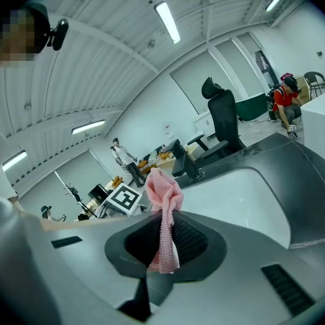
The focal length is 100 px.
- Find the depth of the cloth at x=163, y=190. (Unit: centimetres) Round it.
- I'd estimate 11 centimetres.
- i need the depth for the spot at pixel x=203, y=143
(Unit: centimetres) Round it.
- 117 centimetres, roughly.
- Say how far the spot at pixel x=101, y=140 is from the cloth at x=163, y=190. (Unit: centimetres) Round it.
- About 499 centimetres.
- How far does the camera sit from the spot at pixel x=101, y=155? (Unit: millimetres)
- I'd estimate 3914 millimetres.
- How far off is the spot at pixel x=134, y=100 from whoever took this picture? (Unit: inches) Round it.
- 122 inches.
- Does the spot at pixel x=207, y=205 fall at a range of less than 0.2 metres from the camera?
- no
